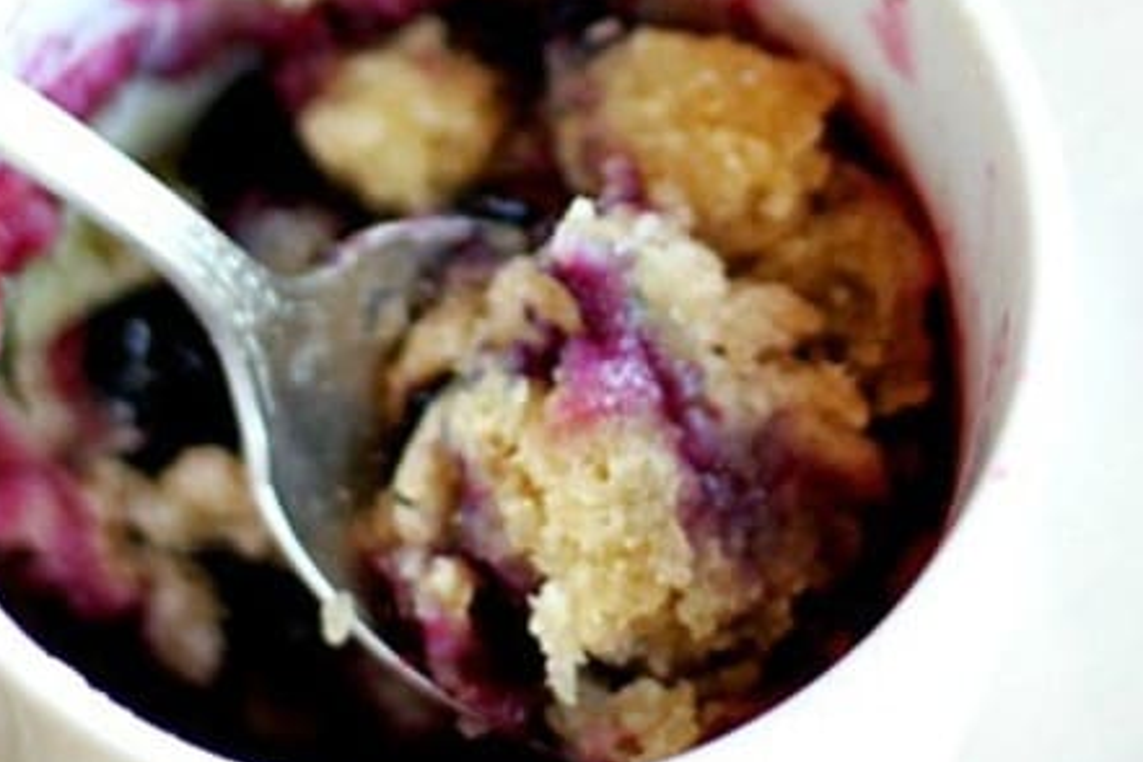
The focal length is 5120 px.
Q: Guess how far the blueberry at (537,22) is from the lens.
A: 382 mm
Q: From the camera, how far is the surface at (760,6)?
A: 376 mm
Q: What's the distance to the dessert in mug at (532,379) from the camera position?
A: 360 mm
